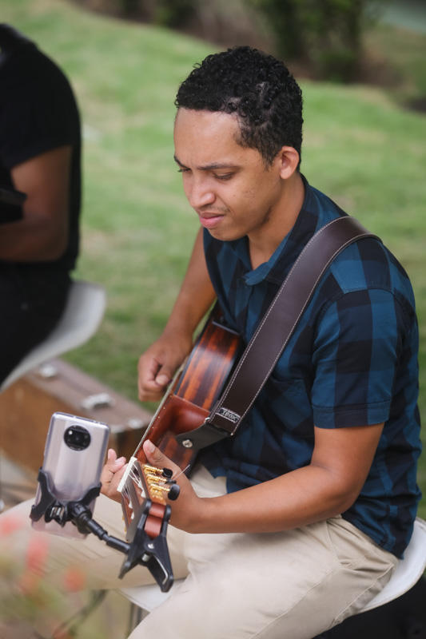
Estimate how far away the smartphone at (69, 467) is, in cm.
321.4
